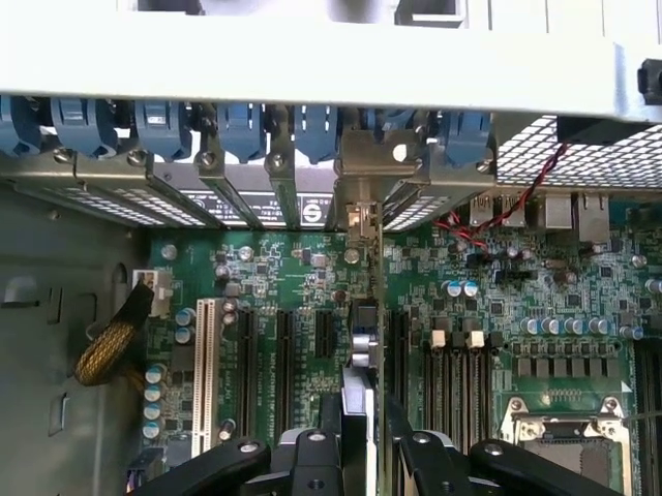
Which is nearer to us in this shot, the surface at x=171, y=86 or the surface at x=299, y=313? The surface at x=171, y=86.
depth of the surface at x=58, y=452 0.155 m.
What's the depth to the motherboard near x=279, y=274? 0.224 m.
Is it the surface at x=236, y=214 or the surface at x=350, y=289 that's farther from the camera? The surface at x=350, y=289.
distance from camera to the surface at x=234, y=209? 0.168 m.
distance from camera to the surface at x=598, y=226? 0.206 m.
